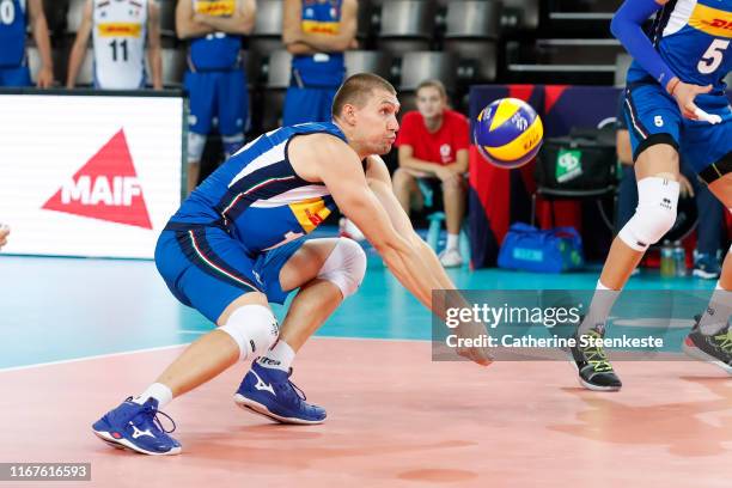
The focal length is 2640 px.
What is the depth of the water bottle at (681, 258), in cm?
1979.7
